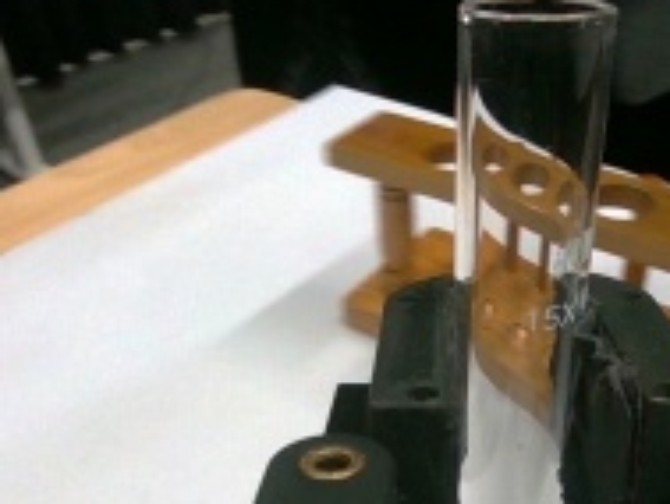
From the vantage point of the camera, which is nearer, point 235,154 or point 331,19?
point 235,154

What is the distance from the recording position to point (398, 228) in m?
0.30

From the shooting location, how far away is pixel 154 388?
0.31 meters

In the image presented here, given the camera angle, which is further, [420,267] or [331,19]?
[331,19]

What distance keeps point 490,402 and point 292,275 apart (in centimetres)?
28.4

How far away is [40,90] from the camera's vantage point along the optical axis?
2.21 metres

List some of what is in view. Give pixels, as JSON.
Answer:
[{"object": "clear glass test tube", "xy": [526, 264]}]

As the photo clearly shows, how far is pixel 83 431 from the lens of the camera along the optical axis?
0.29 m

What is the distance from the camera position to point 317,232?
0.40 m

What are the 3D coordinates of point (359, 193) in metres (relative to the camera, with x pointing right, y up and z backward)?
(0.015, 0.031, -0.423)

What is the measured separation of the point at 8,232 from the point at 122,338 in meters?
0.16

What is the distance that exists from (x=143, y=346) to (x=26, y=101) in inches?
78.66

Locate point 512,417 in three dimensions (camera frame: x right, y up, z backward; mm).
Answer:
(20, -19, -84)

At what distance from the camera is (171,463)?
0.912 ft

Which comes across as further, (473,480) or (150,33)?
(150,33)

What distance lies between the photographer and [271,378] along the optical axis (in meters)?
0.31

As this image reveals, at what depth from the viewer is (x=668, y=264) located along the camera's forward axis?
21.5cm

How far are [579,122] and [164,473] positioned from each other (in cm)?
23.5
